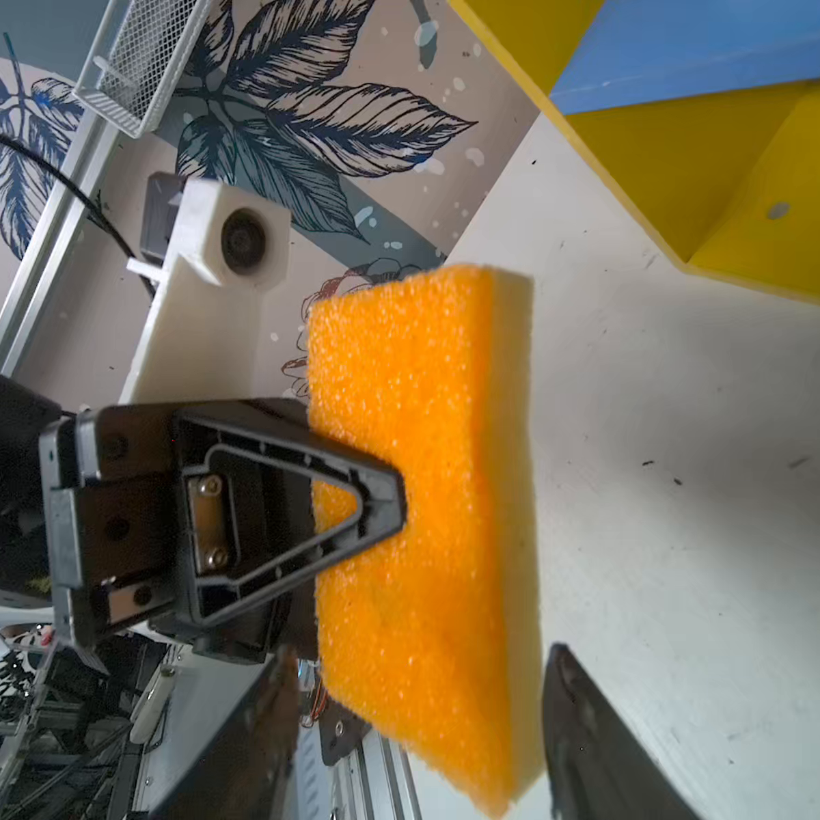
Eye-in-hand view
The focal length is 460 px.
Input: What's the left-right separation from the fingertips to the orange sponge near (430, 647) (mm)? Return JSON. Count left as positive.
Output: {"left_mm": -3}
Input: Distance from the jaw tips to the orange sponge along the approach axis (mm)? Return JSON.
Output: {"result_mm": 17}
